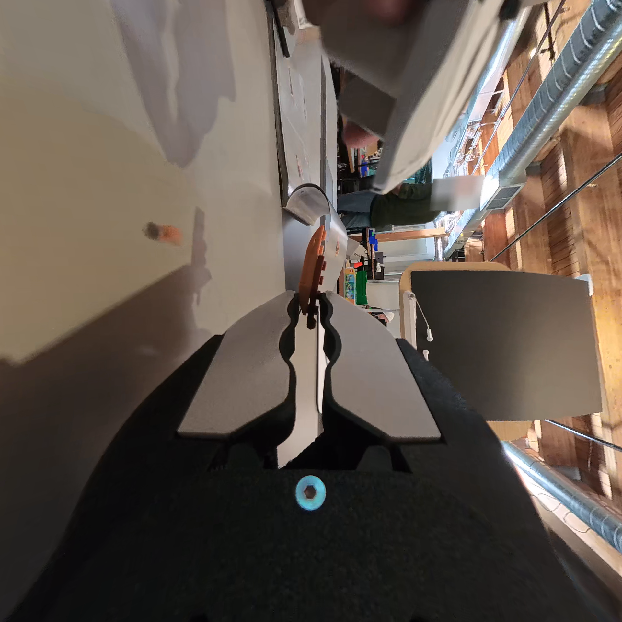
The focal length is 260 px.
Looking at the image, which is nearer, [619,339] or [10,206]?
[10,206]

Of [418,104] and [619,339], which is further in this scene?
[619,339]

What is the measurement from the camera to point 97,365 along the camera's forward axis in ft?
0.317

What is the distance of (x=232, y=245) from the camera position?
188 millimetres

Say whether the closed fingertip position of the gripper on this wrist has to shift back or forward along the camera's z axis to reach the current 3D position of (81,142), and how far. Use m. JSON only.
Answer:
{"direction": "back", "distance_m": 0.051}

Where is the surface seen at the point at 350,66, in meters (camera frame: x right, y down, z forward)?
(0.015, -0.096, 0.102)

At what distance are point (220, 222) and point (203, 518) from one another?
16.5 centimetres

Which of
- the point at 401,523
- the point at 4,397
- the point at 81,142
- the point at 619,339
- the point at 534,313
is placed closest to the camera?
the point at 401,523

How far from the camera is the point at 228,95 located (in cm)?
18.7

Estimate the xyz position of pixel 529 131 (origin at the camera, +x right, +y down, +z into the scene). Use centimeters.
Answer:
(244.4, -200.6, 291.4)

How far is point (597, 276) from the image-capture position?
8.996 ft

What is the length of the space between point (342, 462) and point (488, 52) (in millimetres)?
206

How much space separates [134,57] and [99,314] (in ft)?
0.375

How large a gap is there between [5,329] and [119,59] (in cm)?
11.5

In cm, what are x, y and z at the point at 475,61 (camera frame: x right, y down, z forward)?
(7.0, -10.7, 11.2)

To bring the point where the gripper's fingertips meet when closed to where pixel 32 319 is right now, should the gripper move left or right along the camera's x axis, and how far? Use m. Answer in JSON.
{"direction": "left", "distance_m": 0.084}

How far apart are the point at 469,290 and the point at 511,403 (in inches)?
8.90

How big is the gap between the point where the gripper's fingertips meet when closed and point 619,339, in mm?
3968

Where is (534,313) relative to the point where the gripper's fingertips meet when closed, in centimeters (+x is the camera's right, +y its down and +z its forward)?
(45.5, 1.4, 38.5)

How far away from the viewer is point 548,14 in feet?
11.620

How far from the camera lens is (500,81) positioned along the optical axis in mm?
4752

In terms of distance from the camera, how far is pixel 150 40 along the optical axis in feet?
0.404

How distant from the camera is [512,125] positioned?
4282 mm

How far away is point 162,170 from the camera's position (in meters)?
0.128

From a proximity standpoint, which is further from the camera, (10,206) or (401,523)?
(10,206)

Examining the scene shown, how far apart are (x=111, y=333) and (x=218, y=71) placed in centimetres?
18.6

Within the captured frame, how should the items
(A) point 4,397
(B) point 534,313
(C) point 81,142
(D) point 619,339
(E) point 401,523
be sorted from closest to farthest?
(E) point 401,523
(A) point 4,397
(C) point 81,142
(B) point 534,313
(D) point 619,339
